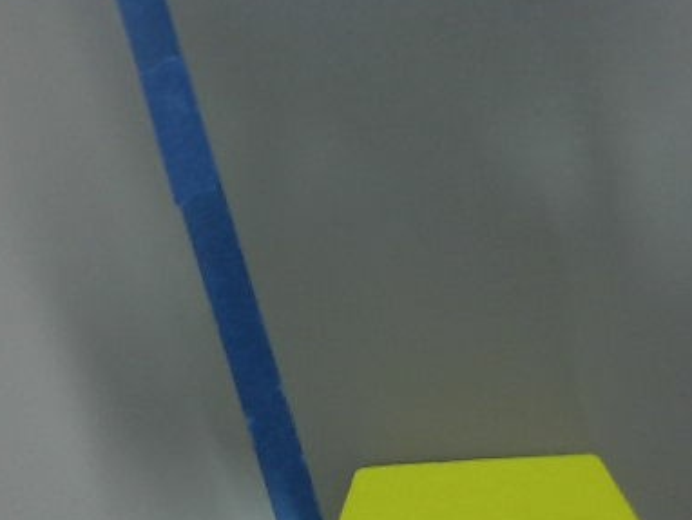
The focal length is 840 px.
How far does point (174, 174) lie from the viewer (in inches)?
7.09

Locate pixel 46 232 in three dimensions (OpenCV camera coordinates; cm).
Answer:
(-6.3, -0.6, 18.5)

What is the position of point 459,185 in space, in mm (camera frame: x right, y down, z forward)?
(23, -15, 172)

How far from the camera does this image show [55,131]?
18.3cm

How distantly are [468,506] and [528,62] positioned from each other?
0.088 metres

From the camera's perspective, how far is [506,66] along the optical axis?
0.169 m

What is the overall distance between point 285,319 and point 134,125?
0.051m

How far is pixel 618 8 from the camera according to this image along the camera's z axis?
0.165 metres

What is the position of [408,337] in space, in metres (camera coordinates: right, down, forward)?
(0.013, 0.016, 0.175)

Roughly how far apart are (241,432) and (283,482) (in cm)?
1.4

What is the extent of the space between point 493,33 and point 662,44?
0.110 ft

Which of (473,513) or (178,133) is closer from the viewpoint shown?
(473,513)

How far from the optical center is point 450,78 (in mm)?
171

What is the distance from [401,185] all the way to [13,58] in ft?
0.278

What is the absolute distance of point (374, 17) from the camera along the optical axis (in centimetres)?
17.2

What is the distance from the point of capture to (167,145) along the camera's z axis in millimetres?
180

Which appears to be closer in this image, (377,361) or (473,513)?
(473,513)

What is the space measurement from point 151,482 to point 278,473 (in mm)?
28

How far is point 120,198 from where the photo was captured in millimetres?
182

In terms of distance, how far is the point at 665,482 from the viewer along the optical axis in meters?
0.169
